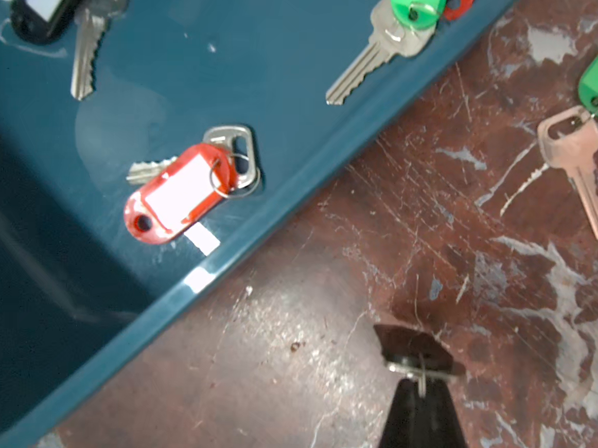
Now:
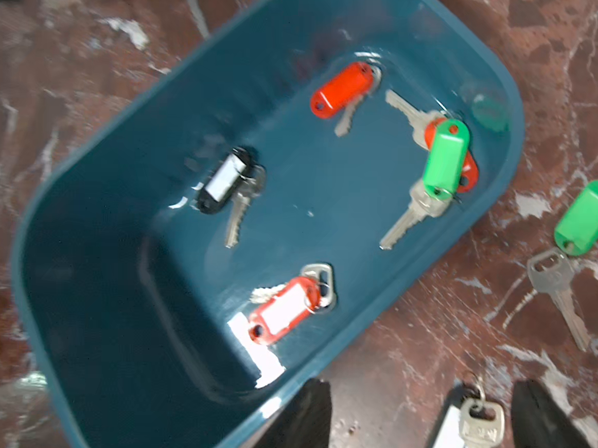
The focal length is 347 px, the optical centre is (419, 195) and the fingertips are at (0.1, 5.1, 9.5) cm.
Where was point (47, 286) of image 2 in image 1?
out of view
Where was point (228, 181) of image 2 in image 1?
out of view
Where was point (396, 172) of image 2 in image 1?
out of view
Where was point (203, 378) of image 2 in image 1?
[60, 290]
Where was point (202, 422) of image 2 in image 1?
[63, 346]
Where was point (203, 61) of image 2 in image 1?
out of view
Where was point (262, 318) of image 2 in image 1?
[148, 204]
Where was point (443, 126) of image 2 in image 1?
out of view
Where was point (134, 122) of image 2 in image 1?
out of view
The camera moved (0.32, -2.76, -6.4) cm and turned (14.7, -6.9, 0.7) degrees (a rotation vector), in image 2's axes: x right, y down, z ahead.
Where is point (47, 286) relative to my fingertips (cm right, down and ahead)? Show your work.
In image 1: out of view, so can't triangulate
Depth ≈ 17.3 cm
Right of the camera ≈ -18.6 cm
Down from the camera ≈ 4.3 cm
From the fingertips = (right, down, depth) - fingertips = (-18.6, 4.3, 17.3) - (0.1, 5.1, 9.5) = (-18.7, -0.8, 7.8) cm
Is that point where the fingertips would close? no
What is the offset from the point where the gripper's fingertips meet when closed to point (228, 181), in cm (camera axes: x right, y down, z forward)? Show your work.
In image 1: out of view, so can't triangulate
Depth ≈ 23.3 cm
Right of the camera = (x - centre x) × depth / focal length = (228 - 419) × 23.3 / 347 = -12.8 cm
Down from the camera = (y - centre y) × depth / focal length = (181 - 195) × 23.3 / 347 = -0.9 cm
From the fingertips = (right, down, depth) - fingertips = (-12.8, -0.9, 23.3) - (0.1, 5.1, 9.5) = (-12.9, -6.0, 13.8) cm
Is that point where the fingertips would close? no
